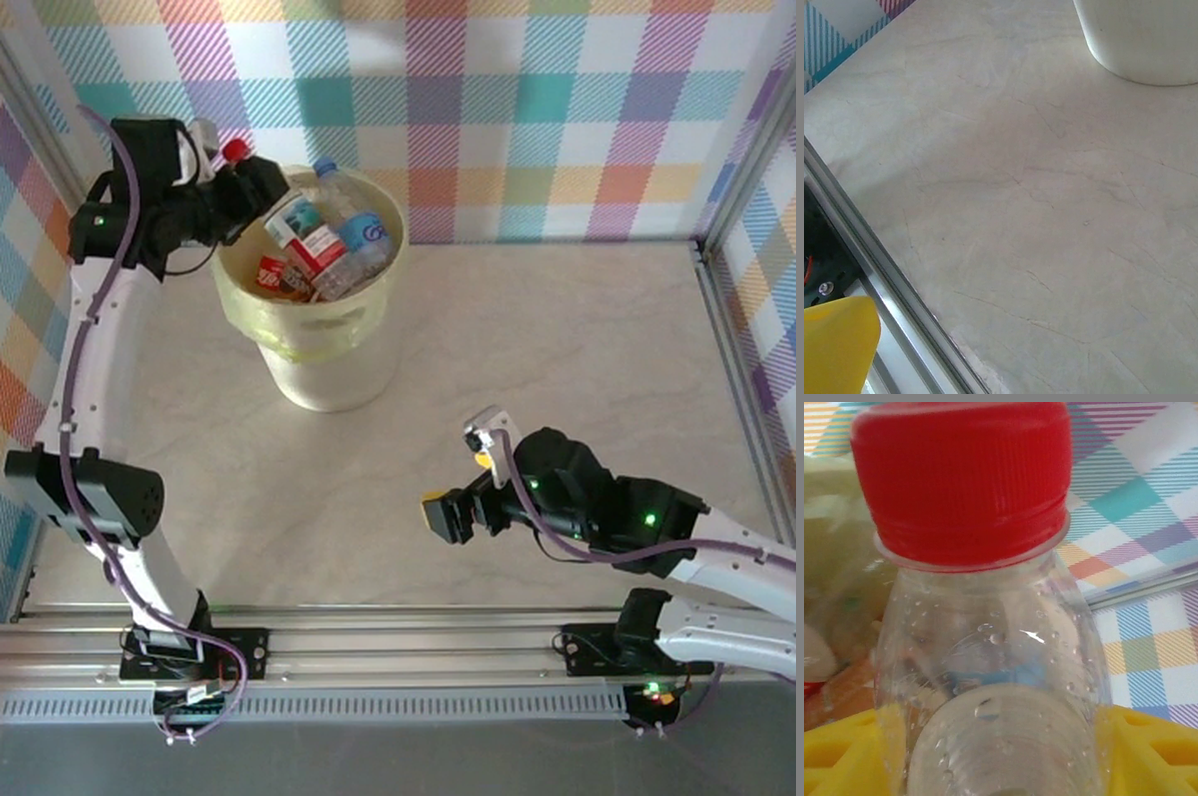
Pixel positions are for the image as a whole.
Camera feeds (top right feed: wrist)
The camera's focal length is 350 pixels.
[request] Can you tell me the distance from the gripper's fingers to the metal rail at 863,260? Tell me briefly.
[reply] roughly 35.9 centimeters
